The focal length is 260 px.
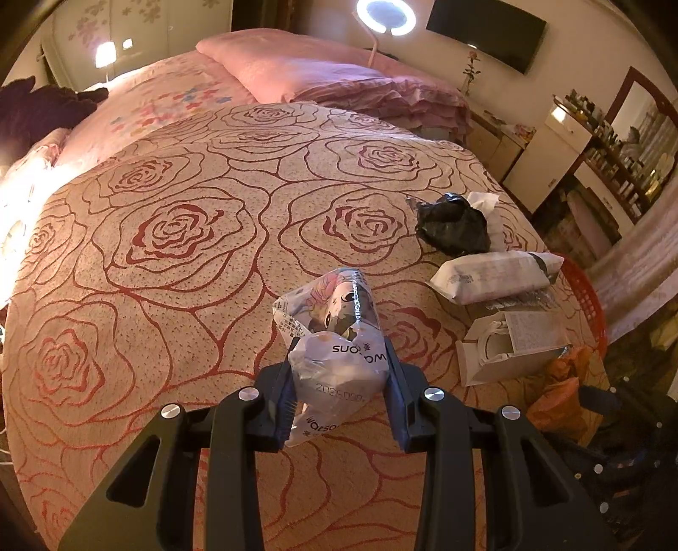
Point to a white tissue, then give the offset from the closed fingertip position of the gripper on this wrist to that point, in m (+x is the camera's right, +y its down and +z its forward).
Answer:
(483, 201), offset (0.124, -0.103, 0.060)

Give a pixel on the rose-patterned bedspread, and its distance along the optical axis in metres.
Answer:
[169, 237], 0.161 metres

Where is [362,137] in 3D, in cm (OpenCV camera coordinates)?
(2.9, -17.6, 28.2)

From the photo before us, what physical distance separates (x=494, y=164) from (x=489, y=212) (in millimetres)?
1561

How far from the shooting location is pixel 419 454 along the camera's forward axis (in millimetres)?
121

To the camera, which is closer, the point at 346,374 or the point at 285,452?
the point at 346,374

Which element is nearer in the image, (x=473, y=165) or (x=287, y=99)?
(x=473, y=165)

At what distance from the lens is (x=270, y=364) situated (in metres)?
0.134

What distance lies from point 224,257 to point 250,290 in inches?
1.22

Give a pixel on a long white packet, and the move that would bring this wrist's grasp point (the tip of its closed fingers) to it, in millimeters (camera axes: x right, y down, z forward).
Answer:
[491, 276], offset (104, -39, 25)

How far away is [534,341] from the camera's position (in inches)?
5.56

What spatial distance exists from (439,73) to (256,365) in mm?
2424

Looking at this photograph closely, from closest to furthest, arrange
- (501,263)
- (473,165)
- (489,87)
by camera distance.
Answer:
(501,263)
(473,165)
(489,87)

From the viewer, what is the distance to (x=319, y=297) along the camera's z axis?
5.32 inches

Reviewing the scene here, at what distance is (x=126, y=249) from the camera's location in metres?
0.147

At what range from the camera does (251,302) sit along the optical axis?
15.0 cm

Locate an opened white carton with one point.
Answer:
(508, 343)

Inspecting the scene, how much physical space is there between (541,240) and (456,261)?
213 millimetres

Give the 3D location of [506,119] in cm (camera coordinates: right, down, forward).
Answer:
(121.7, -117.6, 132.4)

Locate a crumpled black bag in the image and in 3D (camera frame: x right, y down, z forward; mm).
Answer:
(453,224), at (79, -40, 165)

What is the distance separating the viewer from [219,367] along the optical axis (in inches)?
4.97

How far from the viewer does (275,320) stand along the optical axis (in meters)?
0.138
